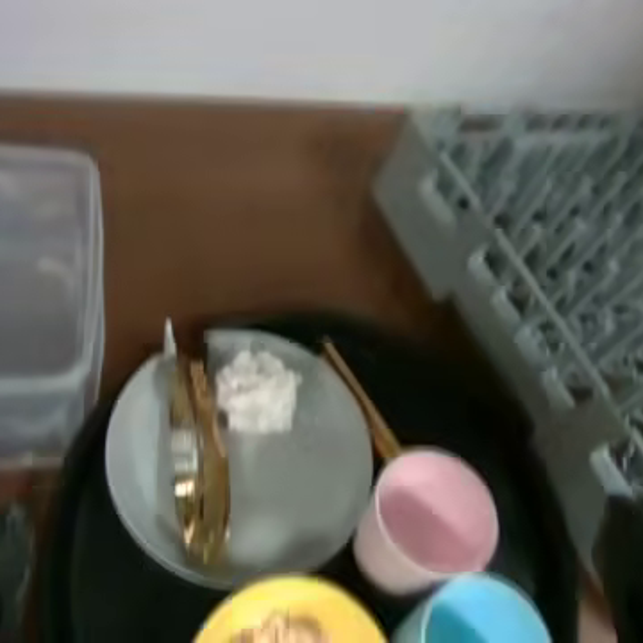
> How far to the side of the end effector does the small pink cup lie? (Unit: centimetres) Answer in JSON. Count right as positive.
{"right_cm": 7.5}
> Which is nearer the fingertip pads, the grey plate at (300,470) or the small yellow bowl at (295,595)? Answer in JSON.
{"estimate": "small yellow bowl"}
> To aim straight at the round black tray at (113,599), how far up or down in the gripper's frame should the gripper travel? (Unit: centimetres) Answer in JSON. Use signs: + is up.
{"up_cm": -22.9}
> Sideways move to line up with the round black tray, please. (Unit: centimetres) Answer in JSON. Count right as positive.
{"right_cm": -12.3}
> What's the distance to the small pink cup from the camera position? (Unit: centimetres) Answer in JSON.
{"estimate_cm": 39.6}
